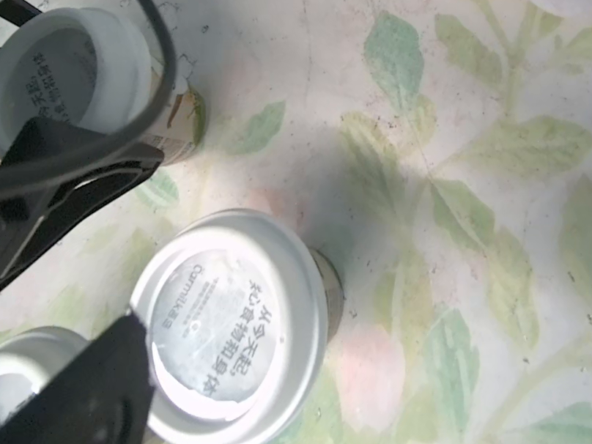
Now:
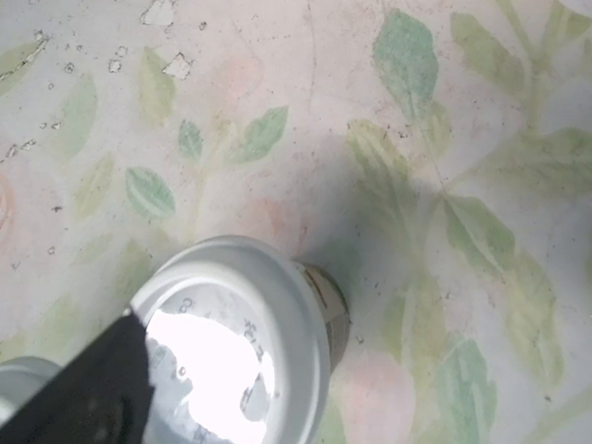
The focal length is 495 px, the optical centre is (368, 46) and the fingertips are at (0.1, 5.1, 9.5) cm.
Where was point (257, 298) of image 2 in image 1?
[263, 258]
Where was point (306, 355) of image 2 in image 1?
[307, 313]
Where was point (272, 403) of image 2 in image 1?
[276, 351]
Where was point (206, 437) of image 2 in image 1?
[215, 389]
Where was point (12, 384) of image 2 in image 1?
[37, 348]
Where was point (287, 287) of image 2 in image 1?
[290, 250]
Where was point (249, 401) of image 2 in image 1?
[254, 353]
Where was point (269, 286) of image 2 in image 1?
[274, 248]
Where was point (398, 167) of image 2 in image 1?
[388, 154]
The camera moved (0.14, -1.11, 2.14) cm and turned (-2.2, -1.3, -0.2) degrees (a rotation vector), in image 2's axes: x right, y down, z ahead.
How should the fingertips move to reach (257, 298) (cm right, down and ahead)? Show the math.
Same point in image 1: (263, 258)
Lens distortion: small
Corrected for the turn = (263, 258) rotated by (2.2, 1.3, 0.2) degrees = (276, 235)
Parallax in y = 235 - 298 = -63 px
Pixels from centre = 235 - 46 = 189 px
Depth = (focal length × move down - pixels from centre × move ahead) / parallax = (495 × (-1.11) - 189 × 2.14) / (-63) = (-549.45 - 404.46) / (-63) = -953.91 / (-63) = 15.1 cm
Right of the camera ≈ -3.4 cm
Down from the camera ≈ 7.2 cm
Offset = (right, down, depth) - fingertips = (-3.4, 7.2, 15.1) - (0.1, 5.1, 9.5) = (-3.5, 2.1, 5.6) cm
Between the fingers? no
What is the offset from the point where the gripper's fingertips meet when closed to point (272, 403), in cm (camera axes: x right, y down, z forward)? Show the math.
Same point in image 1: (276, 351)
Lens distortion: small
Corrected for the turn = (276, 351) rotated by (2.2, 1.3, 0.2) degrees = (288, 324)
Parallax in y = 324 - 403 = -79 px
Pixels from centre = 324 - 46 = 278 px
Depth = (focal length × move down - pixels from centre × move ahead) / parallax = (495 × (-1.11) - 278 × 2.14) / (-79) = (-549.45 - 594.92) / (-79) = -1144.37 / (-79) = 14.5 cm
Right of the camera ≈ -2.8 cm
Down from the camera ≈ 9.8 cm
Offset = (right, down, depth) - fingertips = (-2.8, 9.8, 14.5) - (0.1, 5.1, 9.5) = (-2.9, 4.7, 5.0) cm
Between the fingers? no
